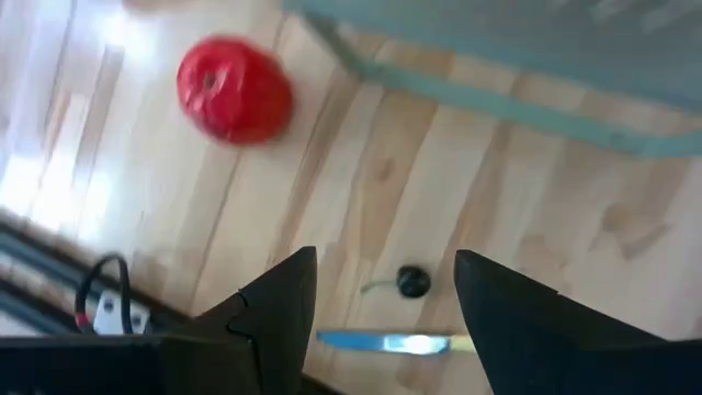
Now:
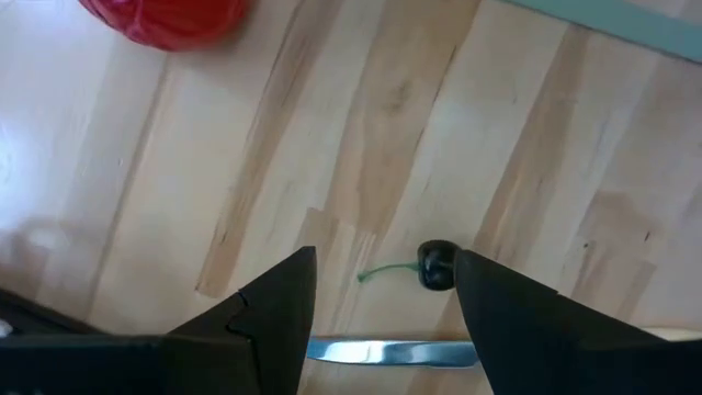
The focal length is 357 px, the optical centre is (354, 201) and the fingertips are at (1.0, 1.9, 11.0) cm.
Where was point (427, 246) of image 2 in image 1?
[403, 270]
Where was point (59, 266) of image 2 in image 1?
[174, 278]
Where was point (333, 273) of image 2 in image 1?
[345, 286]
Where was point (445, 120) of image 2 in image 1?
[417, 185]
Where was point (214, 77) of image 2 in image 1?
[268, 159]
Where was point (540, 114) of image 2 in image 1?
[481, 180]
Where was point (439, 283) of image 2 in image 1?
[410, 293]
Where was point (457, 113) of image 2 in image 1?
[425, 180]
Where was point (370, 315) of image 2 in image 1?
[369, 315]
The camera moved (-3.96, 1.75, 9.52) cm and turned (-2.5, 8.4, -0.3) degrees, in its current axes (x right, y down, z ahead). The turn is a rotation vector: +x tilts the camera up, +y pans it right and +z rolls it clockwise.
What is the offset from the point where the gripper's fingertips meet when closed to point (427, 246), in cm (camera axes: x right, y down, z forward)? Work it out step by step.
Same point in image 1: (403, 270)
Lens distortion: small
With the camera's turn undone = (403, 270) rotated by (2.5, -8.4, 0.3) degrees = (350, 254)
Parallax in x = 350 - 427 = -77 px
Pixels from centre = 350 - 354 = -4 px
Depth = (focal length · move right - pixels from centre · move ahead) / parallax = (357 · (-3.96) - (-4) · 9.52) / (-77) = (-1413.72 - (-38.08)) / (-77) = -1375.64 / (-77) = 17.9 cm
Right of the camera = (x - centre x) · depth / focal length = (427 - 354) · 17.9 / 357 = 3.7 cm
Down from the camera = (y - centre y) · depth / focal length = (246 - 201) · 17.9 / 357 = 2.3 cm
Offset = (right, down, depth) - fingertips = (3.7, 2.3, 17.9) - (1.0, 1.9, 11.0) = (2.7, 0.4, 6.9) cm
Would the fingertips close on that exact spot? no
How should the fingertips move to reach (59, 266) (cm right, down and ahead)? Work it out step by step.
Same point in image 1: (174, 278)
Lens distortion: small
With the camera's turn undone = (174, 278) rotated by (2.5, -8.4, 0.3) degrees = (104, 267)
Parallax in x = 104 - 59 = 45 px
Pixels from centre = 104 - 354 = -250 px
Depth = (focal length · move right - pixels from centre · move ahead) / parallax = (357 · (-3.96) - (-250) · 9.52) / 45 = (-1413.72 - (-2380)) / 45 = 966.28 / 45 = 21.5 cm
Right of the camera ≈ -18.0 cm
Down from the camera ≈ 4.0 cm
Offset = (right, down, depth) - fingertips = (-18.0, 4.0, 21.5) - (1.0, 1.9, 11.0) = (-19.0, 2.1, 10.5) cm
Would the fingertips close on that exact spot? no
